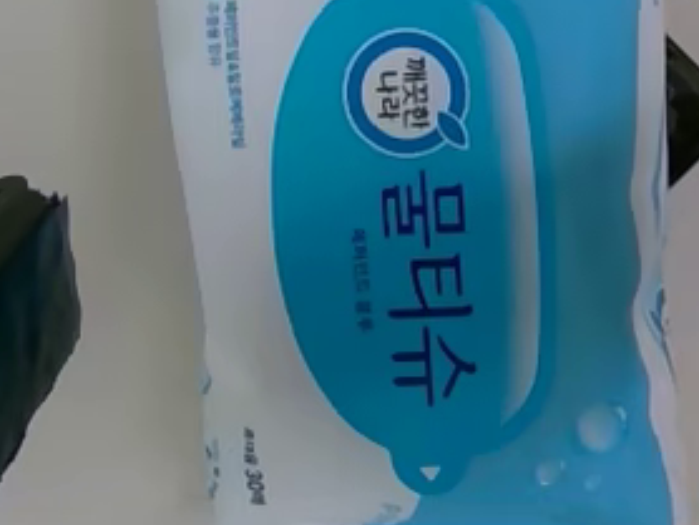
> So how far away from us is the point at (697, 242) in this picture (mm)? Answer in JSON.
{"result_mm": 193}
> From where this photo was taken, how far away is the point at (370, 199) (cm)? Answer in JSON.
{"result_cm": 15.2}
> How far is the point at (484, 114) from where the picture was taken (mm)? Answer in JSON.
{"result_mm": 144}
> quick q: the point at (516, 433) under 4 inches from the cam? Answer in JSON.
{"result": false}
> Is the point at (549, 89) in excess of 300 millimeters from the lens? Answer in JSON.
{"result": false}
